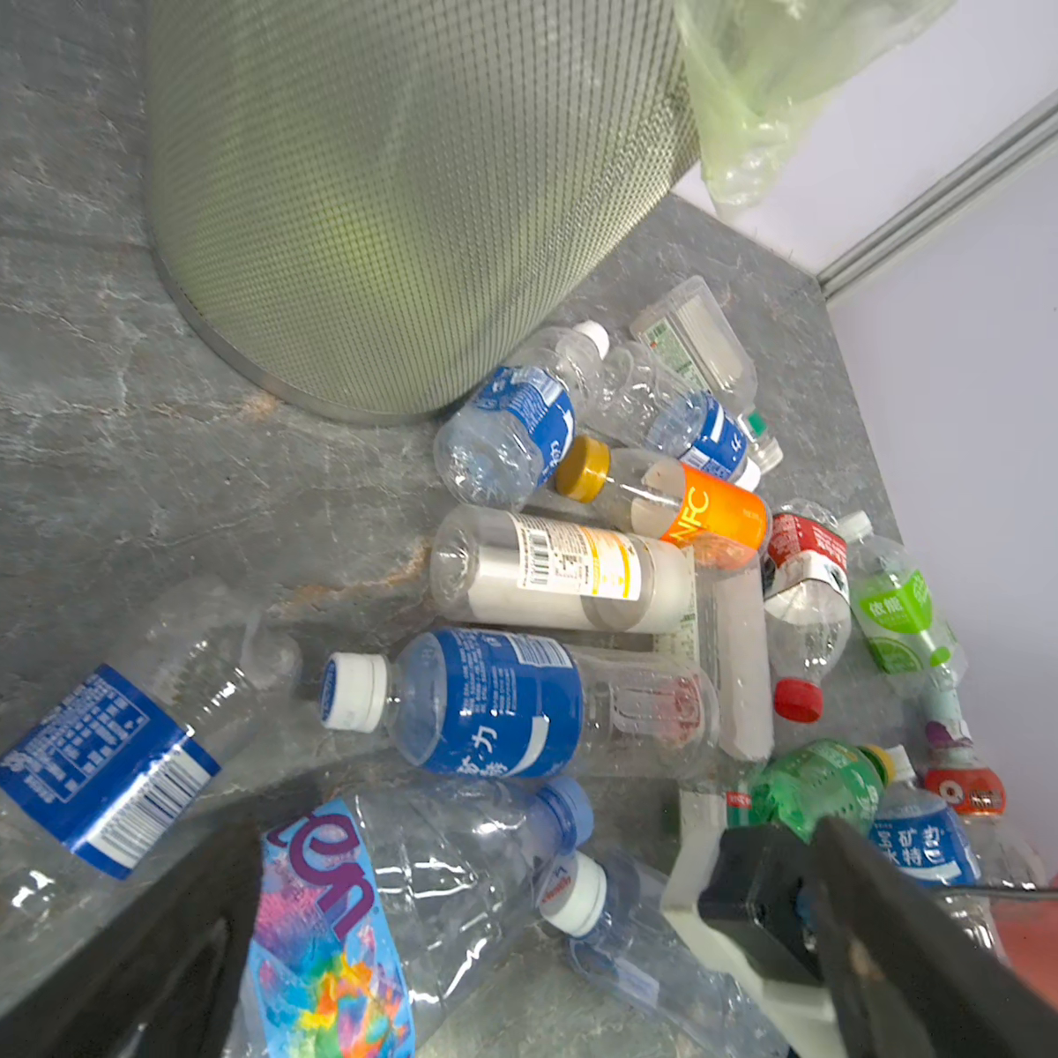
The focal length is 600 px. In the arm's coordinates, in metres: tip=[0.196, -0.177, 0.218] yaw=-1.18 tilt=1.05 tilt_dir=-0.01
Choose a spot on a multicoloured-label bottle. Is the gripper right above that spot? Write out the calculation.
Multicoloured-label bottle: pixel (359, 914)
Going straight down, the gripper lands at: (235, 851)
Gap right in the picture ≈ 0.037 m
Gap up in the picture ≈ -0.020 m
Picture right, in the arm's axes = (cos(yaw), sin(yaw)) = (cos(-1.18), sin(-1.18)) = (0.381, -0.925)
Picture up, in the arm's axes = (-sin(yaw), cos(yaw)) = (0.925, 0.381)
Move = gap right × picture right + gap up × picture up = 0.037 × (0.381, -0.925) + (-0.020) × (0.925, 0.381) = (-0.004, -0.042) m
Target = tip + move = (0.196, -0.177) + (-0.004, -0.042) = (0.192, -0.219) m
Distance to move = √((-0.004)² + (-0.042)²) = 0.042 m
Lined up (within 0.02 m)? 0.042 ≥ 0.02, so no
